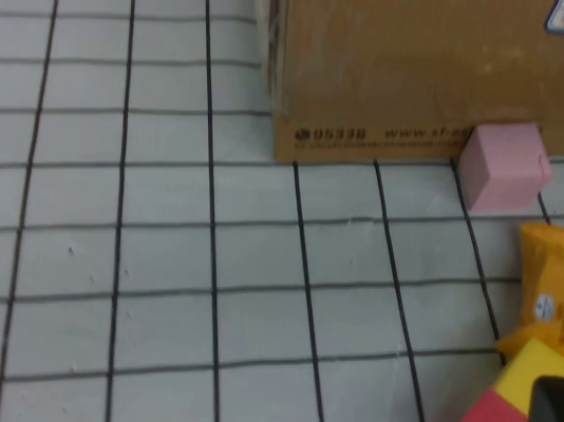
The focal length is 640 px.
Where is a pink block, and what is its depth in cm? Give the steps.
Pixel: (505, 166)
Edge pixels: (458, 168), (550, 165)
Apparent size = √((550 - 458)² + (168 - 165)²) = 92 px
Physical size ≈ 5.4 cm
Depth = focal length · physical size / apparent size = 640 · 5.4 / 92 = 37.6 cm
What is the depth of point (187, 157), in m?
0.386
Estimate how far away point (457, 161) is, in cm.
40.3
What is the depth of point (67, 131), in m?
0.385
